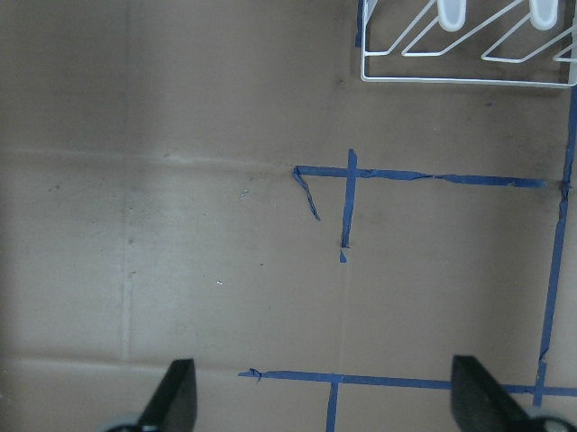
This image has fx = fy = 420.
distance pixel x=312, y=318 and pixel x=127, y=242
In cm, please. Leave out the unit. 22.7
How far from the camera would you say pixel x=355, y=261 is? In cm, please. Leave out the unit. 47.3
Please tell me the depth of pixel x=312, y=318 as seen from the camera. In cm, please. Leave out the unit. 48.0
